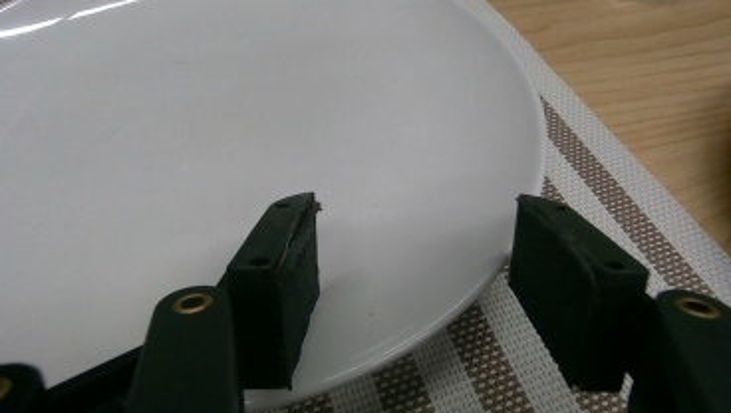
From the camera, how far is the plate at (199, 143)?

approximately 5.6 in

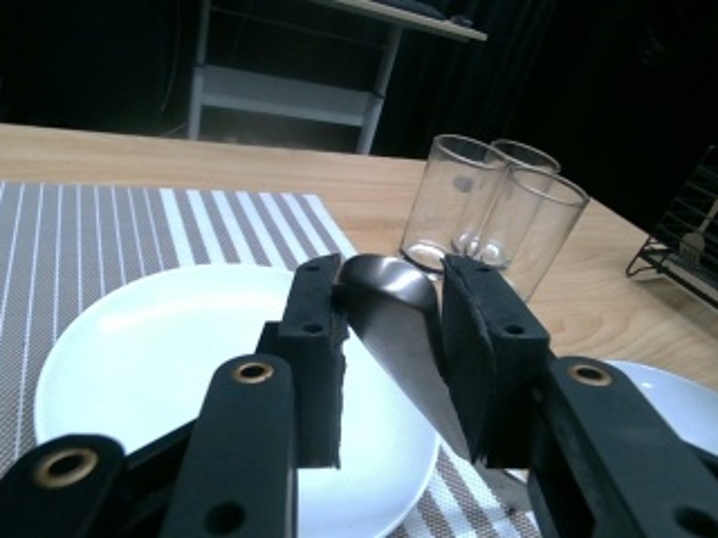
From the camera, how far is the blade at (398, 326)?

approximately 3.8 in

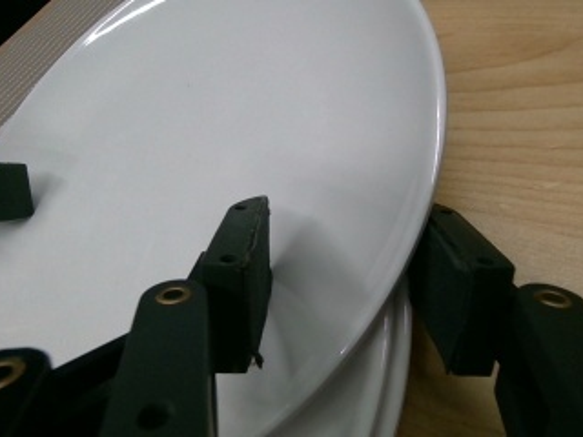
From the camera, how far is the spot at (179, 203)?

approximately 5.9 in

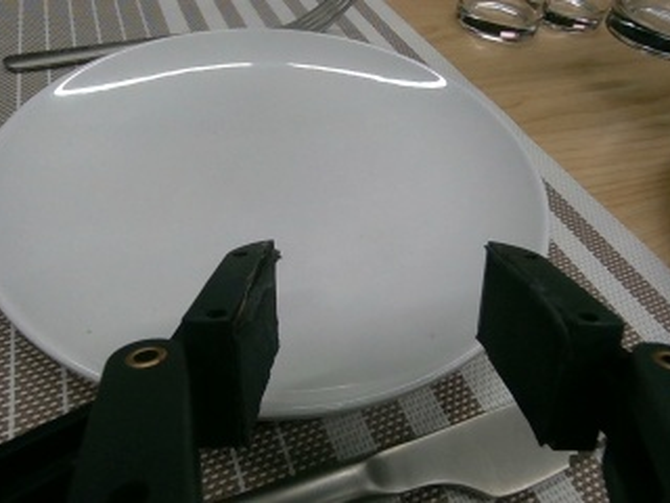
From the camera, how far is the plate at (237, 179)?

approximately 7.0 in

